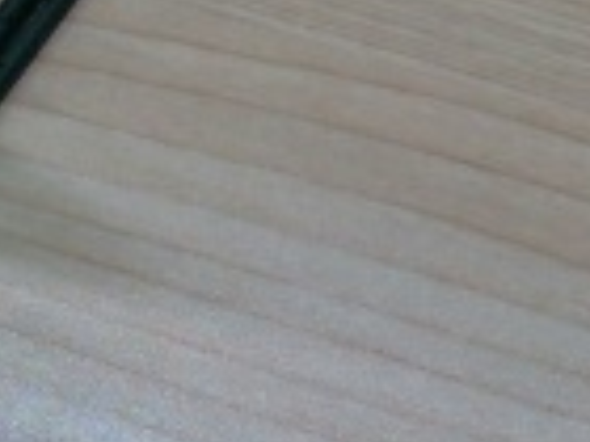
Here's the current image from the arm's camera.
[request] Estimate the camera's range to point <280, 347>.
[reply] About 10.7 cm
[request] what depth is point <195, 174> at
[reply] About 12.1 cm
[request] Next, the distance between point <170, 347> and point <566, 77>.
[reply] About 6.5 cm
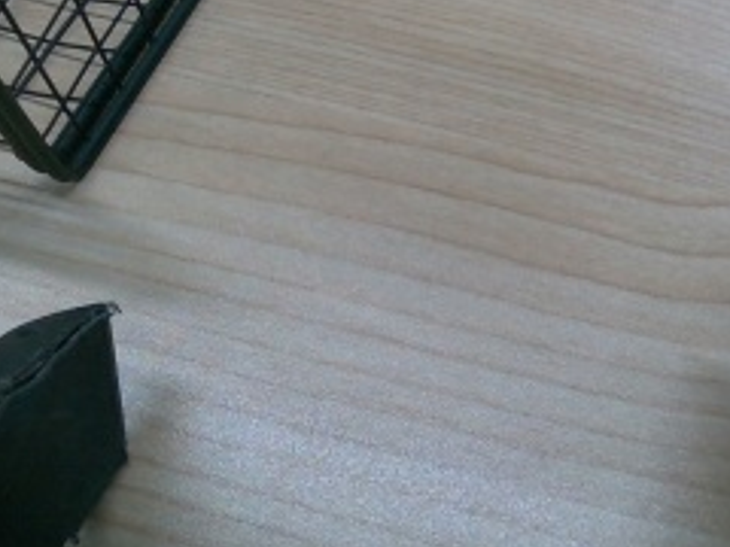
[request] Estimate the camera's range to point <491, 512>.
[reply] About 9.3 cm
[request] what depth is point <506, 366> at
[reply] About 10.3 cm
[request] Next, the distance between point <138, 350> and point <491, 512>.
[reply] About 5.9 cm
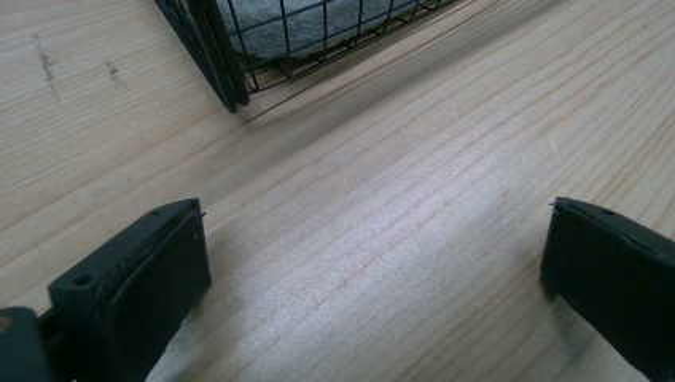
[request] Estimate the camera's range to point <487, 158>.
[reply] About 11.4 cm
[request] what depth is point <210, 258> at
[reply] About 10.1 cm
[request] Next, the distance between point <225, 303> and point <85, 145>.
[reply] About 7.7 cm
